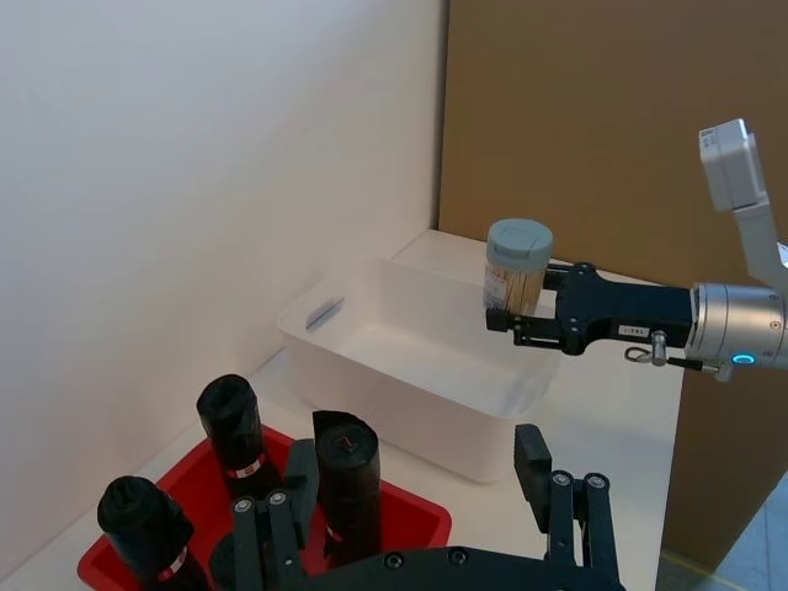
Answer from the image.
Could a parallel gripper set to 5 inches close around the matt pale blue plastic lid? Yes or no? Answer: yes
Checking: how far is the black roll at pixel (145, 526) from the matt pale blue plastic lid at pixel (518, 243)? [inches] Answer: 12.7 inches
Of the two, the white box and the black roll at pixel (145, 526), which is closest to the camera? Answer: the black roll
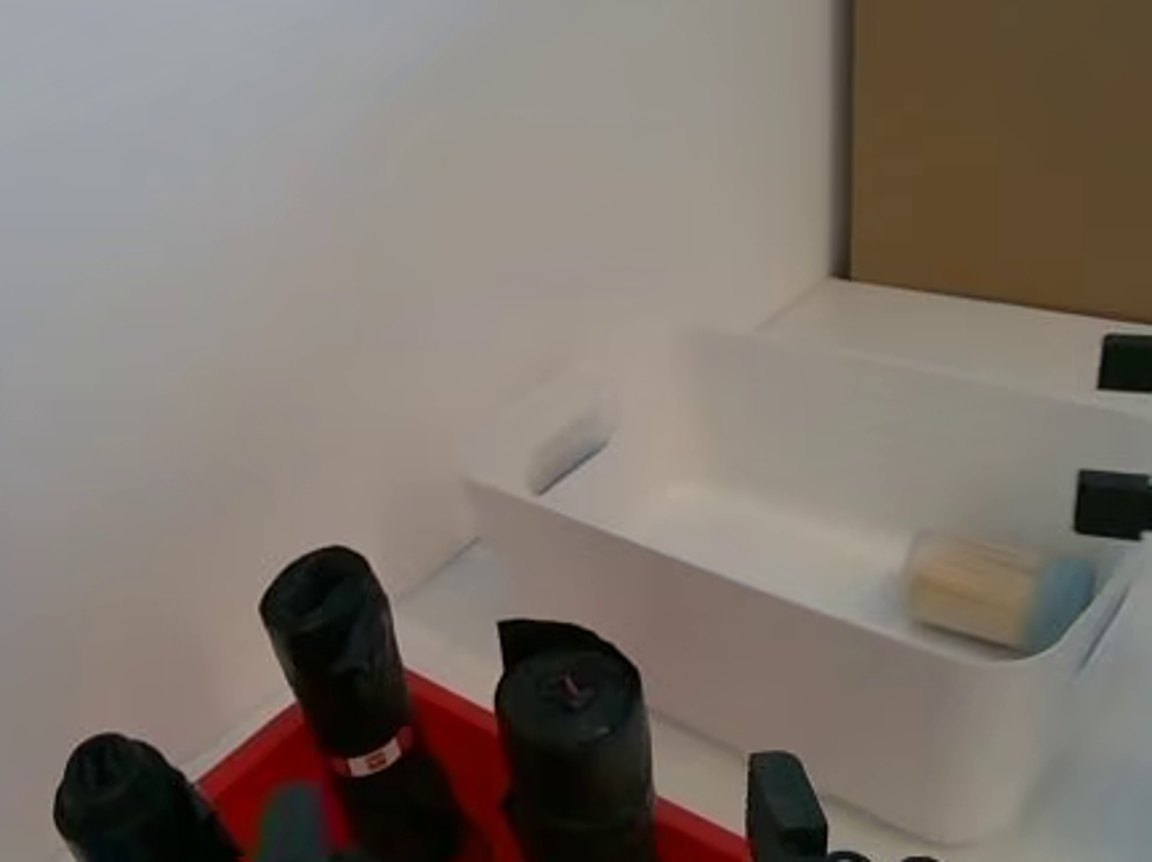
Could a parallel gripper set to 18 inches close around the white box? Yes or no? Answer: yes
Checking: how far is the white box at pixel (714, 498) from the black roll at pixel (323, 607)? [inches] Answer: 13.6 inches
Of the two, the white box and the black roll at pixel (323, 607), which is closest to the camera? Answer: the black roll
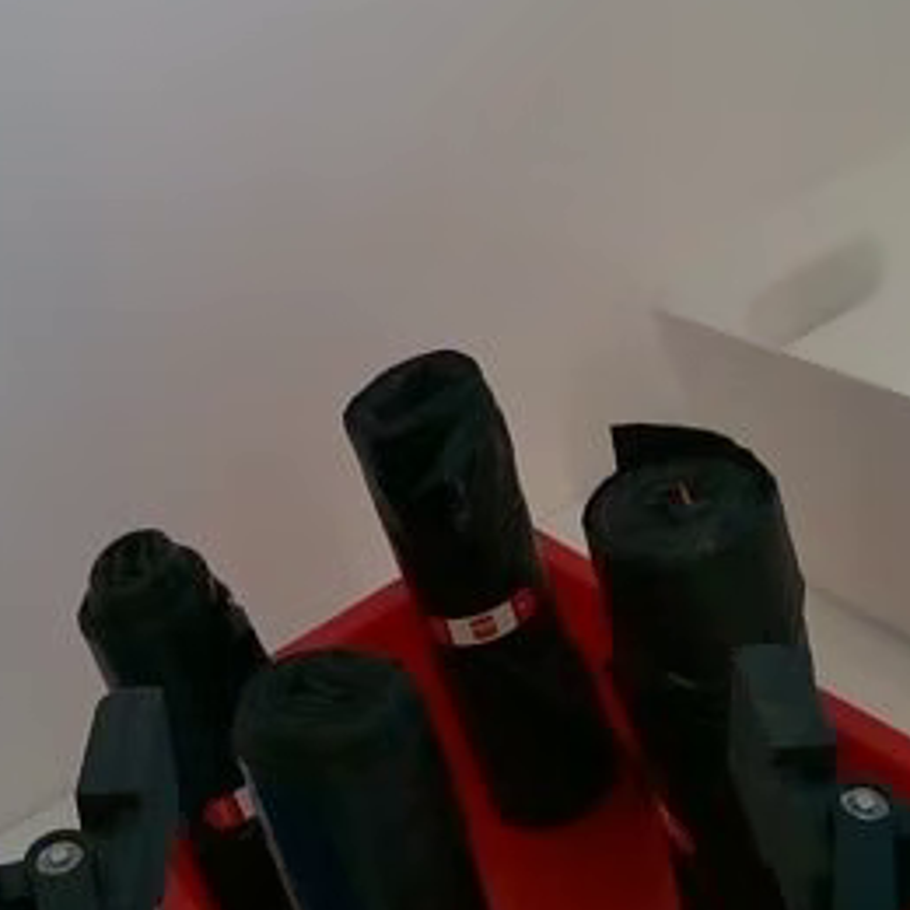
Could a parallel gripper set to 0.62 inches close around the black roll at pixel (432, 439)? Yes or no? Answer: no
